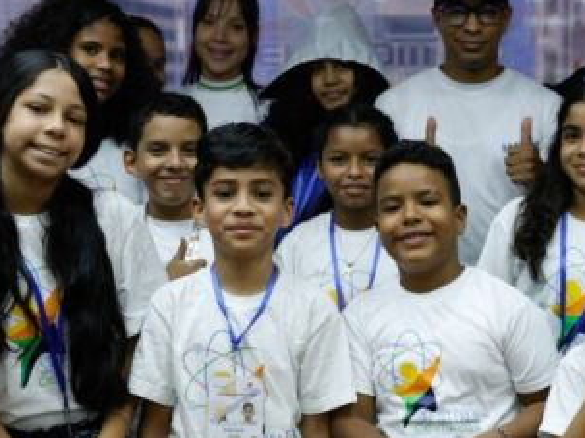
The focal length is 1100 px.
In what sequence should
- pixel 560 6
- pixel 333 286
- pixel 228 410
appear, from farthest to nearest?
1. pixel 560 6
2. pixel 333 286
3. pixel 228 410

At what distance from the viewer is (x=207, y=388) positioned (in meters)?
2.22

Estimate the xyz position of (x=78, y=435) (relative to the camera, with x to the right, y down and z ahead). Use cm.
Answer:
(-42, 43, 224)

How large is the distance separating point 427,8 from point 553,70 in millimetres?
609

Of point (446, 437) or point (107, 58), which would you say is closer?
point (446, 437)

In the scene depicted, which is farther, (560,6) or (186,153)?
(560,6)

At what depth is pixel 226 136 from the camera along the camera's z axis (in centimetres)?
236

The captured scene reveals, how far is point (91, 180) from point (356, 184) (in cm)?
81

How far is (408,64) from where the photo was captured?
4816 mm

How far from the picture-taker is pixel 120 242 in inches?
91.2

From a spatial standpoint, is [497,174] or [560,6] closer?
[497,174]

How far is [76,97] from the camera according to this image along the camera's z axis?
2265mm

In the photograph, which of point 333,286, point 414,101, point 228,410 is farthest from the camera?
point 414,101

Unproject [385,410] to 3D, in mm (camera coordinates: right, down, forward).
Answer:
(195, 402, 2309)

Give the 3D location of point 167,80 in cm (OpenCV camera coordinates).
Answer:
(-50, -56, 458)

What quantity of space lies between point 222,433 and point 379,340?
0.38m

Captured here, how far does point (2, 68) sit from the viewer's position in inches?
93.2

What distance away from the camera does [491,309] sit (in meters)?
2.33

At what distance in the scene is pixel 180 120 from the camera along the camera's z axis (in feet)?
9.66

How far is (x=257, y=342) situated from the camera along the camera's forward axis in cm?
223

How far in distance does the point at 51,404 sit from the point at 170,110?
100cm

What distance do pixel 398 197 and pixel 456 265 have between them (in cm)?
21

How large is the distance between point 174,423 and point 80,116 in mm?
639
